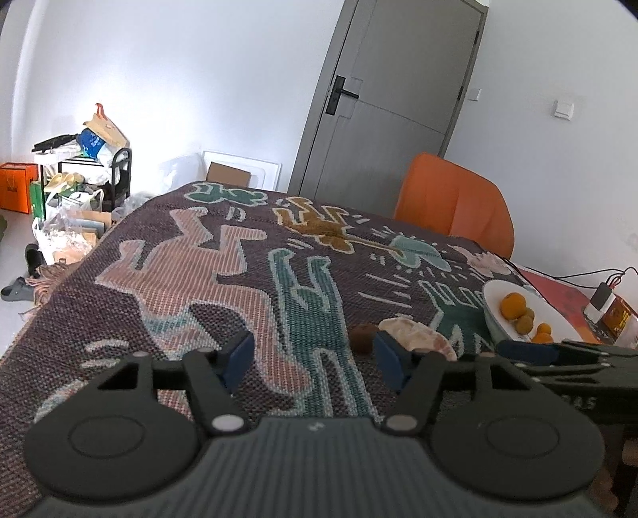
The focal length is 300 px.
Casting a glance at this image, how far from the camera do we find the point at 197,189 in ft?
1.428

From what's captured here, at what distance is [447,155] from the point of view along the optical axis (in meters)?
1.658

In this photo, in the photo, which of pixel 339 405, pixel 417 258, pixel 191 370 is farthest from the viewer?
pixel 417 258

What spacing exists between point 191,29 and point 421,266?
1.729m

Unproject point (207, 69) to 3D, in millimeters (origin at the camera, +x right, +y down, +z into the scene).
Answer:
(-599, -1086, 1297)

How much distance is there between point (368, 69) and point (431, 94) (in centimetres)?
42.5

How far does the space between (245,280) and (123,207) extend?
1501 mm

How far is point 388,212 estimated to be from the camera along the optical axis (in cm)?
186.5

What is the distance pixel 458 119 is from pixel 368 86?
0.621 meters

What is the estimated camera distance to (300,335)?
0.232 meters

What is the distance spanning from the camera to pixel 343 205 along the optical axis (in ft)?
5.912

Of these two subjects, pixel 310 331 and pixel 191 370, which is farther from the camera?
pixel 310 331

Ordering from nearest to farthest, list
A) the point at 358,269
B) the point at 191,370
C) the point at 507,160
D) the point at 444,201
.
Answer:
the point at 191,370
the point at 358,269
the point at 444,201
the point at 507,160

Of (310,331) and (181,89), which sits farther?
(181,89)

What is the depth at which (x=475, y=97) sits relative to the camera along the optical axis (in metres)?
1.374

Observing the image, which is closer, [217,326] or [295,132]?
[217,326]

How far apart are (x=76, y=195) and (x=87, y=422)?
1661 mm

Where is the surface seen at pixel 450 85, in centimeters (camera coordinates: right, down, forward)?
(84.0, -112.7, 145.3)

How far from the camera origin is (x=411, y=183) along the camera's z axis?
2.488ft

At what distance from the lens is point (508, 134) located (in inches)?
44.97

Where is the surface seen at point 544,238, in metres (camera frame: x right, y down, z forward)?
(0.924, -0.113, 0.932)

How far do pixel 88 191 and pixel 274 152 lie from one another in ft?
3.522

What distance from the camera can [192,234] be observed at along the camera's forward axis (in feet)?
1.056
